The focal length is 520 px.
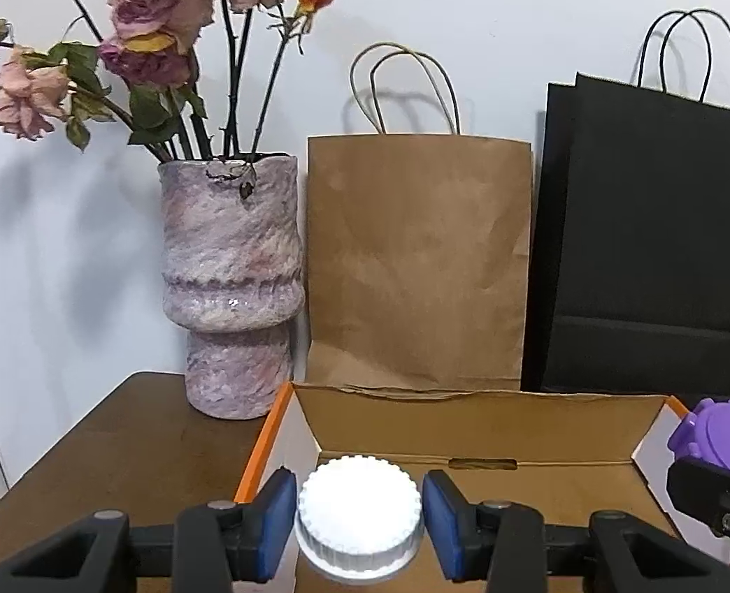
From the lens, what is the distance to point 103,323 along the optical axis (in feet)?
1.984

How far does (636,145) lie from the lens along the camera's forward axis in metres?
0.379

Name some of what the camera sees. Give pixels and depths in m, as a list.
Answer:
- open cardboard box [477, 422]: 0.412 m
- white cap [359, 529]: 0.132 m

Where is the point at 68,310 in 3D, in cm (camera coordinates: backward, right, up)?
(-60.6, -38.7, -1.0)

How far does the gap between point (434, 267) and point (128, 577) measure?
1.339 feet

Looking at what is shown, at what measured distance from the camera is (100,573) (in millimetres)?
67

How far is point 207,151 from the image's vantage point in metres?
0.428

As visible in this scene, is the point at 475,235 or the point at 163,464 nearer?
the point at 163,464

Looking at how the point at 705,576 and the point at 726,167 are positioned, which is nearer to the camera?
the point at 705,576

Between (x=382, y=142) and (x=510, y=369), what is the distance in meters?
0.239

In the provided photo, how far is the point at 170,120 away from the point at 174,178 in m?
0.054

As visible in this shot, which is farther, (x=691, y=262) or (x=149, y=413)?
(x=149, y=413)

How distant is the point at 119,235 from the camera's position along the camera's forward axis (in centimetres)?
57.2

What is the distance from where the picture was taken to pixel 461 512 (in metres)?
0.109

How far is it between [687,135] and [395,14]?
11.70 inches

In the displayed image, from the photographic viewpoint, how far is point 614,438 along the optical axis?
41.0 centimetres

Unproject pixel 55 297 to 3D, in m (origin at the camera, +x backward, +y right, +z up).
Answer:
(-0.604, -0.407, 0.009)

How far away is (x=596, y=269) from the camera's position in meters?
0.406
